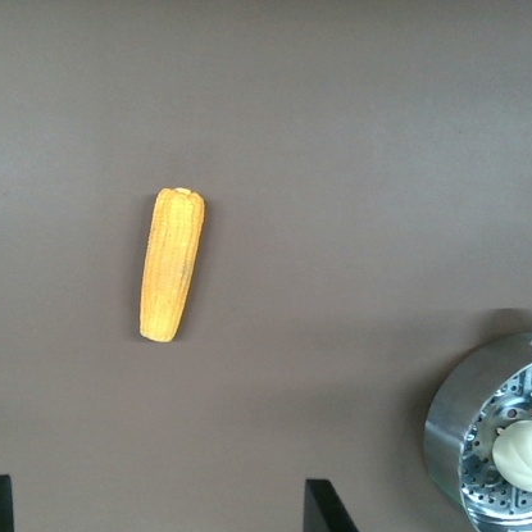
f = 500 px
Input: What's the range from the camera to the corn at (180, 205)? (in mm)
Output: about 477 mm
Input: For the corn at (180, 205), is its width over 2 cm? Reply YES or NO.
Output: YES
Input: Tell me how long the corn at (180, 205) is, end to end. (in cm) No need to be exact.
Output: about 16 cm
